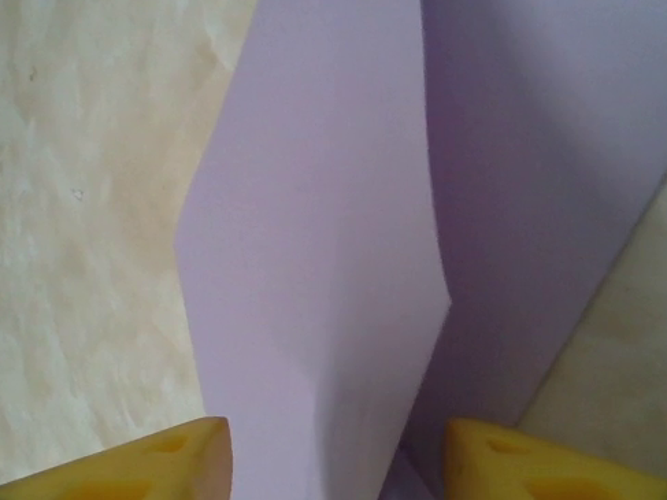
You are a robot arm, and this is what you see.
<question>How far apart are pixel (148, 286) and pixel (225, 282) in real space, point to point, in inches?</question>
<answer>1.3 in</answer>
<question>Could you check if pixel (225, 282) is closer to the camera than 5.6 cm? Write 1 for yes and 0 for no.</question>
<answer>0</answer>
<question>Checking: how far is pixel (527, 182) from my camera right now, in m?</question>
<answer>0.091 m</answer>
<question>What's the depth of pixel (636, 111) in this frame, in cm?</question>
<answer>8.1 cm</answer>
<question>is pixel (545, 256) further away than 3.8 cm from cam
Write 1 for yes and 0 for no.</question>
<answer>1</answer>
